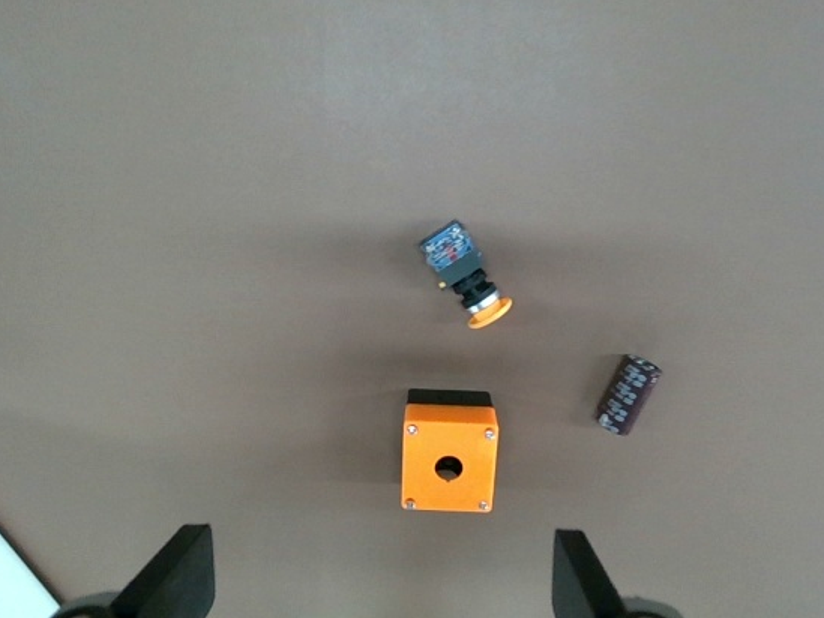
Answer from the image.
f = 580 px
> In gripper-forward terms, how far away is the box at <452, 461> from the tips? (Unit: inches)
Close to 11.8 inches.
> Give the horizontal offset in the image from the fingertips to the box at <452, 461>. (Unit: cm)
Probably 3.4 centimetres right.
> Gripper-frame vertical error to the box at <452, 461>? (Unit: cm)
It's 8.0 centimetres down.
